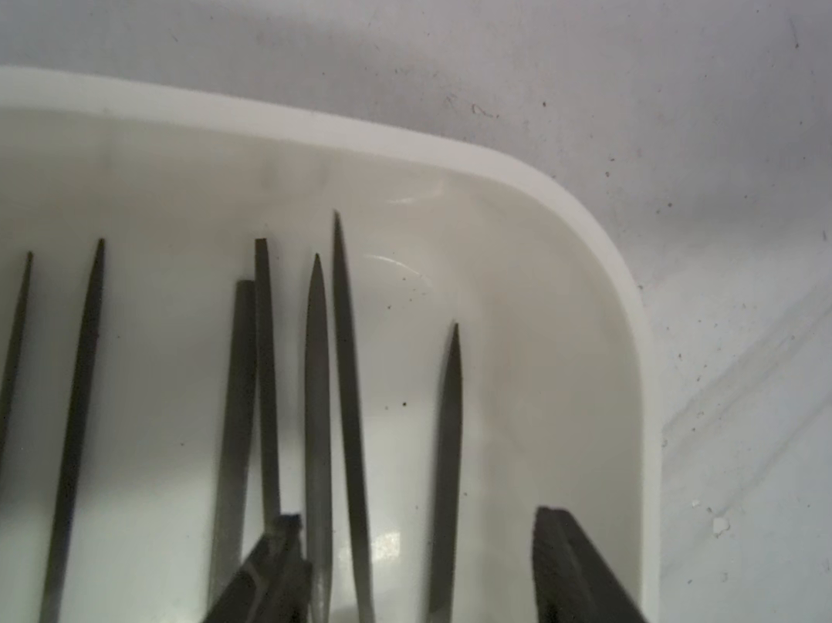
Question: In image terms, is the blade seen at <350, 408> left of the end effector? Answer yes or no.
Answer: Yes

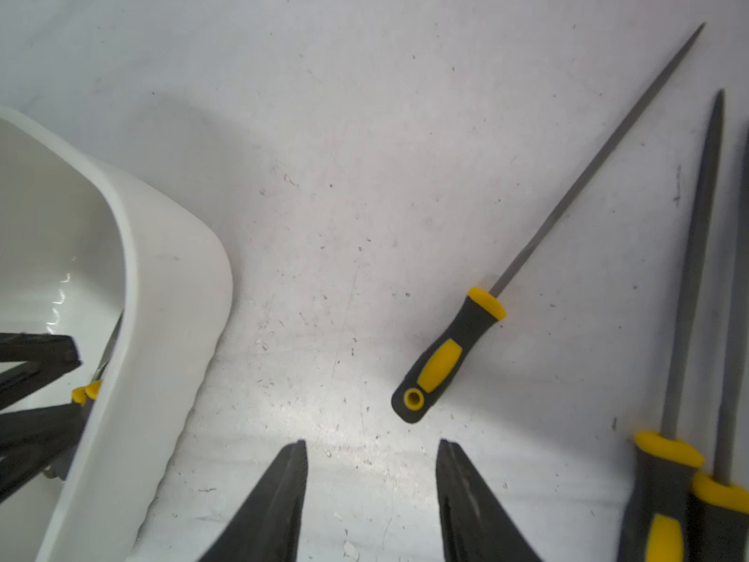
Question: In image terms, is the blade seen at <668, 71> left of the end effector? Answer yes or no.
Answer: No

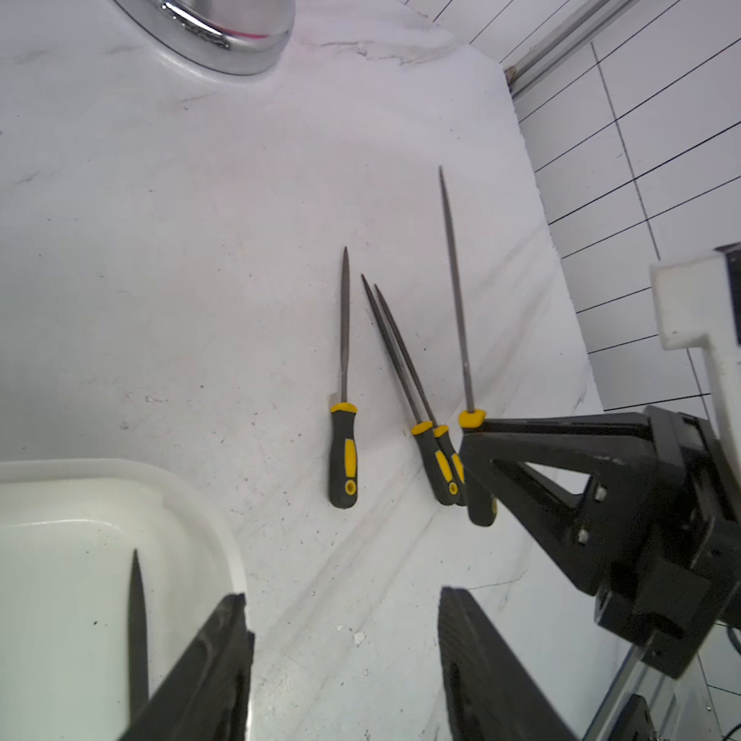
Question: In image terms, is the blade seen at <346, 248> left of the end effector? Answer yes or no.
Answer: No

